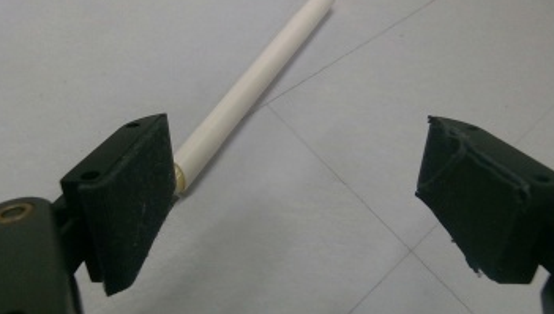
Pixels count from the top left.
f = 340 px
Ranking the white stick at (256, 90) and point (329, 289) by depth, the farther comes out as the white stick at (256, 90).
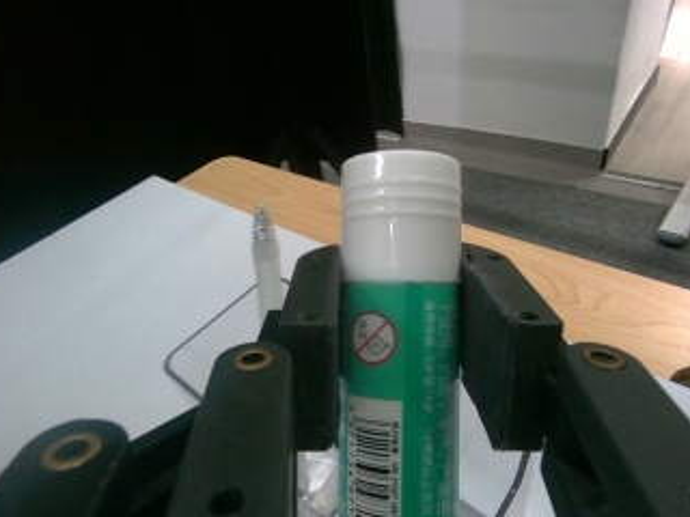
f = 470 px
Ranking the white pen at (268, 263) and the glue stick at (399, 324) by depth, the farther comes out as the white pen.
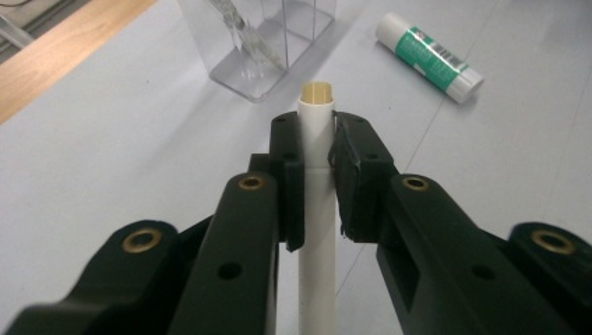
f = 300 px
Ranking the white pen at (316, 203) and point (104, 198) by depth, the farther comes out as point (104, 198).
